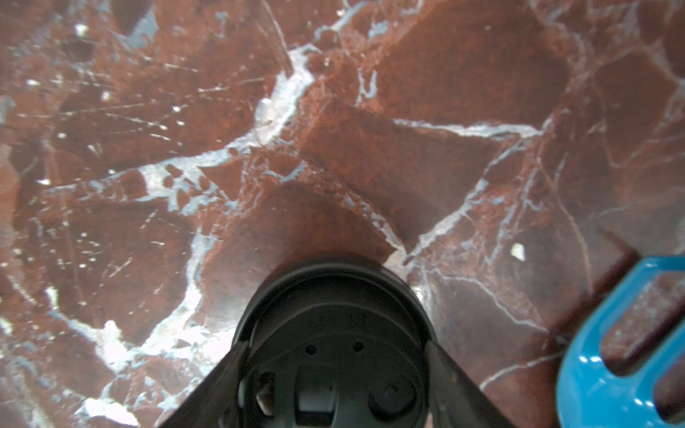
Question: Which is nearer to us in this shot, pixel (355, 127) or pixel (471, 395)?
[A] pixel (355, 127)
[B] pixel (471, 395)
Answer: [B]

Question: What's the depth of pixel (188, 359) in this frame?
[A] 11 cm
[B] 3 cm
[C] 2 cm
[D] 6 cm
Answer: [A]

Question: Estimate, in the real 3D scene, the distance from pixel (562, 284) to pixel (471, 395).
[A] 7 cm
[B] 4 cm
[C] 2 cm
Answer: [A]

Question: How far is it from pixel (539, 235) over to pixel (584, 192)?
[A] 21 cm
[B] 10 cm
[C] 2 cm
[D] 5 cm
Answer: [C]

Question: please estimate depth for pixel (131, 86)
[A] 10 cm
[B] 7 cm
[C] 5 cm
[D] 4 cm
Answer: [A]

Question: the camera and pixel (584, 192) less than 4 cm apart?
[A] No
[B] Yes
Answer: [A]

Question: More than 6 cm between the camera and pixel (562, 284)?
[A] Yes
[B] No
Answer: [A]

